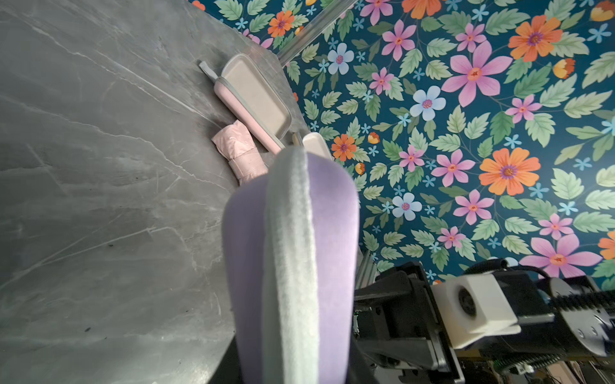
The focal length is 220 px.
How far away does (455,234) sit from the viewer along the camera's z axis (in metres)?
0.674

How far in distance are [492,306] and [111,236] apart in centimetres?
31.3

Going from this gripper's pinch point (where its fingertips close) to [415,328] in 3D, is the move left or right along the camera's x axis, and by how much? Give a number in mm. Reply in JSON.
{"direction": "right", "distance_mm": 106}

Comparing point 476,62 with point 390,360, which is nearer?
point 390,360

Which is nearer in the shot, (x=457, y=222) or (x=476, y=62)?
(x=476, y=62)

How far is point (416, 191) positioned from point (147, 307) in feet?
2.403

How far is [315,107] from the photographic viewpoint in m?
0.792

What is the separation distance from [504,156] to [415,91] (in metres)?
0.290

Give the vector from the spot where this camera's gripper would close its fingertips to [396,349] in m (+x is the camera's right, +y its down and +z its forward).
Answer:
(0.083, 0.072, 0.084)

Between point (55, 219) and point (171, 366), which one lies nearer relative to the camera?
point (55, 219)

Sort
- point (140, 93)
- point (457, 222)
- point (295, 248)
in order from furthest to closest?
point (457, 222) > point (140, 93) > point (295, 248)

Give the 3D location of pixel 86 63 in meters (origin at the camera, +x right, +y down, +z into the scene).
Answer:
(-0.238, -0.138, 0.242)

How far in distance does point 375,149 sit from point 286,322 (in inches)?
29.47

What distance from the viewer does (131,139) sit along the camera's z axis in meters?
0.254

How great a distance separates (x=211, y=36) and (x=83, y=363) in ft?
1.753

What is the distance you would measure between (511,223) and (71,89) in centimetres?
93.9

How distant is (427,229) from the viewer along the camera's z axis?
70.9cm

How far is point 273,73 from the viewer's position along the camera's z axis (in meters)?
0.660

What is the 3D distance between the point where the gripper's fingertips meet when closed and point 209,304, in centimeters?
20.9

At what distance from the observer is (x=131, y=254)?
0.214m

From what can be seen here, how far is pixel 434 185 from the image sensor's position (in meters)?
0.671

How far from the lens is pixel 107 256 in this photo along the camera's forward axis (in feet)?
0.653

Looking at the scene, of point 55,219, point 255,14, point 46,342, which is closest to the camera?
point 46,342

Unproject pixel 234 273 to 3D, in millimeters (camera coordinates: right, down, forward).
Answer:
(-17, 20, 57)

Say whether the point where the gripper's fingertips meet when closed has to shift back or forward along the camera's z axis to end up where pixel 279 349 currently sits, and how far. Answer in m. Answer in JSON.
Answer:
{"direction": "back", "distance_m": 0.046}

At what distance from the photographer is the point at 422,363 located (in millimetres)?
170

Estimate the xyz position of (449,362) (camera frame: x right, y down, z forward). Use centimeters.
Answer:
(12.8, 13.3, 18.0)
